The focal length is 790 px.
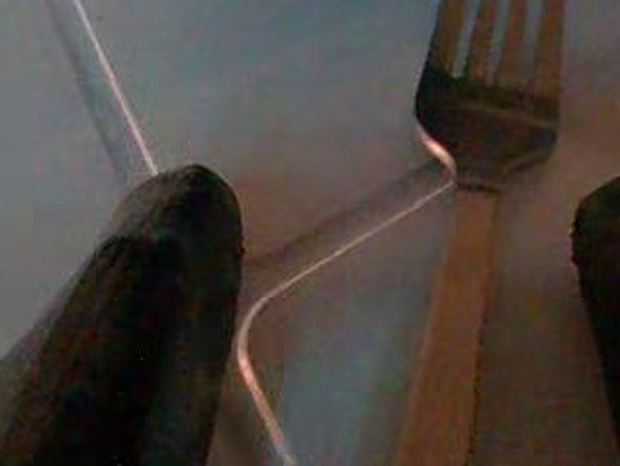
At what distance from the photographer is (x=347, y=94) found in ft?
0.424

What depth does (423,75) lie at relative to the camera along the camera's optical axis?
13.0cm

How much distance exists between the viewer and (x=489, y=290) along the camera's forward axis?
0.106 metres

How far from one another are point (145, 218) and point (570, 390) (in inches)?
2.13

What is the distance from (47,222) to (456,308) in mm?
61

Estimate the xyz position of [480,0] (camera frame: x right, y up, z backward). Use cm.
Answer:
(3.1, 4.2, -13.9)

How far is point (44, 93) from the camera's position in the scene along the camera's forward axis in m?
0.135

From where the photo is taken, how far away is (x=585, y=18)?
135 mm

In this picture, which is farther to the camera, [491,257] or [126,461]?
[491,257]

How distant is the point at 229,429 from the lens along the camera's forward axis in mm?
97

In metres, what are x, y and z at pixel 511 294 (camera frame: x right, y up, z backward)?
(0.027, -0.008, -0.105)

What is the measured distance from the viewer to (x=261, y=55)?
137 millimetres

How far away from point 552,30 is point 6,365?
0.104 m

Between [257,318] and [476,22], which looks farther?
[476,22]

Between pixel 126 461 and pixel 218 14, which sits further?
pixel 218 14

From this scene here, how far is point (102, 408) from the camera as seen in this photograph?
64 millimetres

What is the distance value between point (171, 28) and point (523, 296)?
80 millimetres

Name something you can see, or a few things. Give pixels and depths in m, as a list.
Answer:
- fork [472, 253]: 0.108 m
